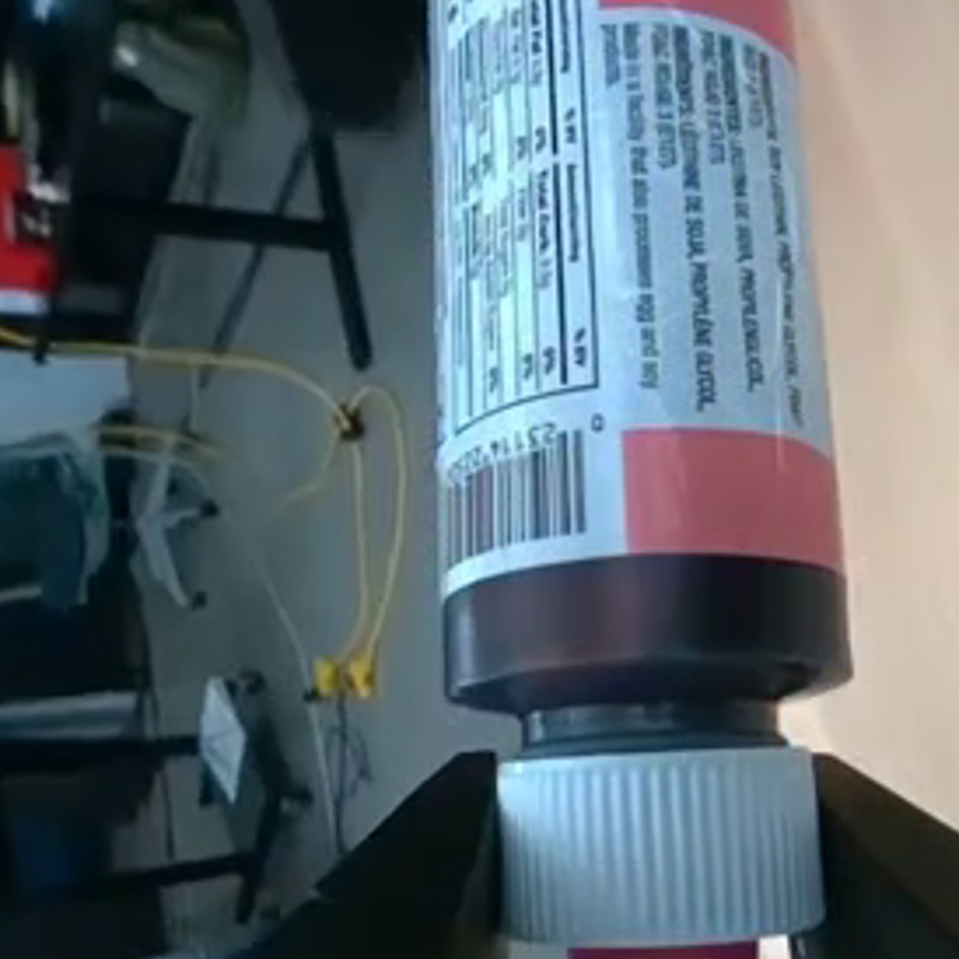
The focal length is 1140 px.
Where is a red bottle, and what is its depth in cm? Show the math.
Position in the image: (621, 285)
Edge pixels: (443, 602), (846, 590)
Apparent span = √((846 - 443)² + (602 - 590)²) = 403 px
True span ≈ 3.5 cm
Depth = focal length · true span / apparent span = 1140 · 3.5 / 403 = 9.9 cm
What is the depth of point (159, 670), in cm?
477.1
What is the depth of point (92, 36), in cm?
190.0
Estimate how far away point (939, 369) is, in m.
0.361
